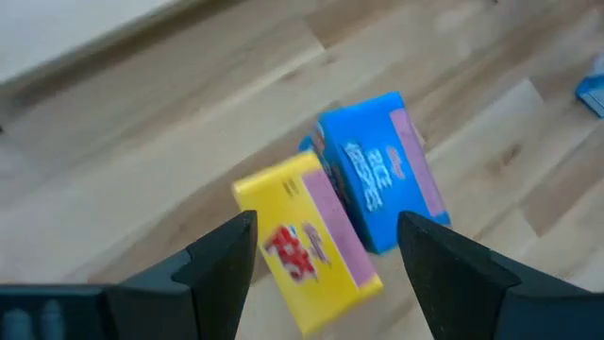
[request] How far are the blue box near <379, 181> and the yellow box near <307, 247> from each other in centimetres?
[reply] 4.6 cm.
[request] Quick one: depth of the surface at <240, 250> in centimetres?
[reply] 8.3 cm.
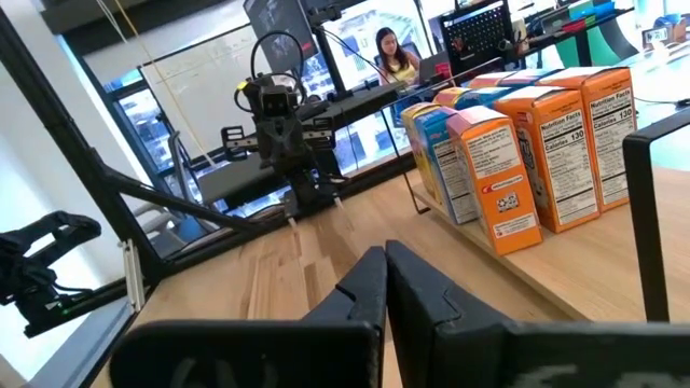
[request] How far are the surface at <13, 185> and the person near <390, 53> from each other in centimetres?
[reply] 326.6 cm.
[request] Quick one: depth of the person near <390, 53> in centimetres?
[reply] 337.4 cm.
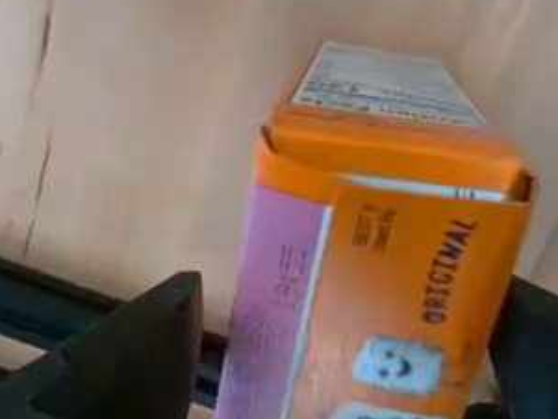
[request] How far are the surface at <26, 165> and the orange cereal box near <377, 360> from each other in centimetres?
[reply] 17.8 cm.
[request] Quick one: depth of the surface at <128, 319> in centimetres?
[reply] 8.3 cm.
